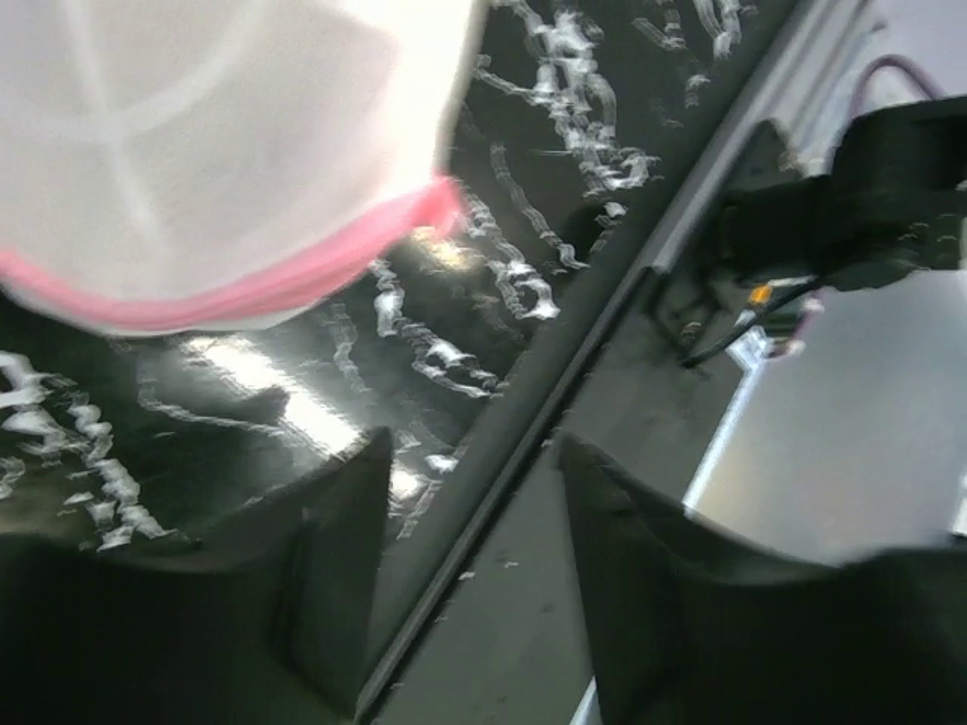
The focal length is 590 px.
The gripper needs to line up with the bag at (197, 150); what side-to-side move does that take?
The left/right displacement of the bag at (197, 150) relative to the tool tip is 2.0 inches to the left.
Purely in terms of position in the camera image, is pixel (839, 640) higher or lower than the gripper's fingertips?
In the camera image, pixel (839, 640) appears lower than the gripper's fingertips.
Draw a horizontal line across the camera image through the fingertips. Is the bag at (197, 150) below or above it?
The bag at (197, 150) appears above the fingertips in the camera image.
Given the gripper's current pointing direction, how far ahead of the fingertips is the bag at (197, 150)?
Looking down the gripper's axis, the fingertips are behind the bag at (197, 150) by 0.7 inches.
